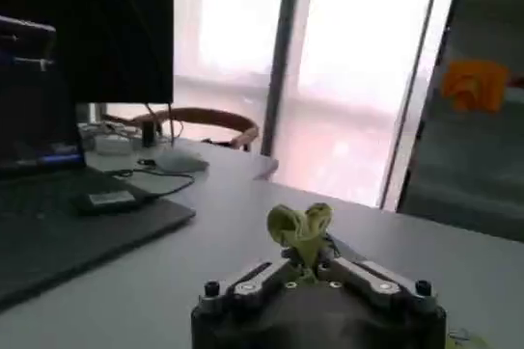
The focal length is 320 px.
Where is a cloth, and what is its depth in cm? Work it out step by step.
Position in the image: (475, 78)
Edges: (474, 109), (476, 61)
Size in pixels = sqrt((476 - 474)**2 + (109 - 61)**2) = 48 px
True size ~ 14.8 cm
Depth = focal length * true size / size in pixels = 320 * 14.8 / 48 = 98.7 cm
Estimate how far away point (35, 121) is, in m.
0.49
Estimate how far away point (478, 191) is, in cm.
113.4
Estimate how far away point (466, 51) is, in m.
1.32
